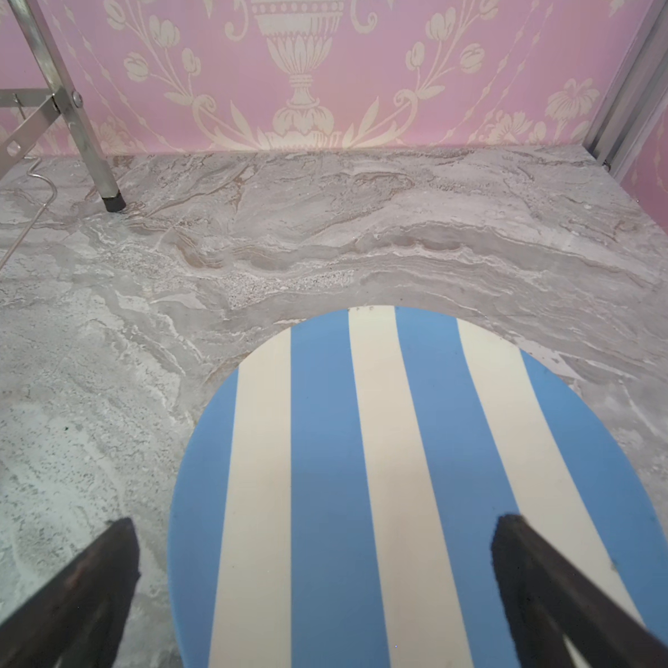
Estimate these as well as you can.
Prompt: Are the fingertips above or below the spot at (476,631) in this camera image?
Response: above

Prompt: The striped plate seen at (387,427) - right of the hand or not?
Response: yes

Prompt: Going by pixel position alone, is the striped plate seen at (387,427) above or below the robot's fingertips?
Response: above

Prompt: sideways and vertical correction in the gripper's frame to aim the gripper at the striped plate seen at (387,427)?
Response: right by 3.7cm and down by 4.2cm

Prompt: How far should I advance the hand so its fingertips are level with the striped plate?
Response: 8.8cm

